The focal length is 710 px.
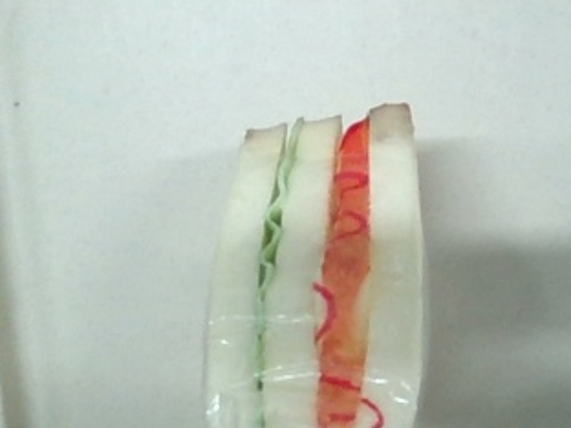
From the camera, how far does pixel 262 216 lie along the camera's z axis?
164mm

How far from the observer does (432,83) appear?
23.3 cm

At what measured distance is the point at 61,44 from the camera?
253 millimetres

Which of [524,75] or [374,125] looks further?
[524,75]

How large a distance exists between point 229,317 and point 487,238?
4.62 inches

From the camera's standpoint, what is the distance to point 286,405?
136 mm

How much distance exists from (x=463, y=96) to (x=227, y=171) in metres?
0.08

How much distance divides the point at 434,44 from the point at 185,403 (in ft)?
0.50

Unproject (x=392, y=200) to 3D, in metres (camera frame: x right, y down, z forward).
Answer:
(0.024, -0.003, 0.157)

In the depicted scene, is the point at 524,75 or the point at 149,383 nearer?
the point at 524,75

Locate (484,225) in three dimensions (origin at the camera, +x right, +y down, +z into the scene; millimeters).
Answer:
(67, 4, 234)

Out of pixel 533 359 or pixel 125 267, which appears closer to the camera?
pixel 533 359

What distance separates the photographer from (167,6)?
0.806ft

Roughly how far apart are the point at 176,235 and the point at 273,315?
0.11 meters

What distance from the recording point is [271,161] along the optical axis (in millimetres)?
178

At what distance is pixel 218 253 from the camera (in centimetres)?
16.0

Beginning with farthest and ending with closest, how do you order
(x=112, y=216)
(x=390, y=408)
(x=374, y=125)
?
(x=112, y=216) > (x=374, y=125) > (x=390, y=408)

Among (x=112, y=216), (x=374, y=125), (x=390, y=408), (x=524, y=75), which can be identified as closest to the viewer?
(x=390, y=408)

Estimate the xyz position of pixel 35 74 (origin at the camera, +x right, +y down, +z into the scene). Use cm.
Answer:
(-8.3, -4.6, 25.6)

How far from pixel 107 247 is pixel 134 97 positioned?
5.3cm

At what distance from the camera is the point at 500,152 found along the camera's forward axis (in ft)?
0.76

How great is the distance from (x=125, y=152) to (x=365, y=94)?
8.4cm

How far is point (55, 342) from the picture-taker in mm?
267
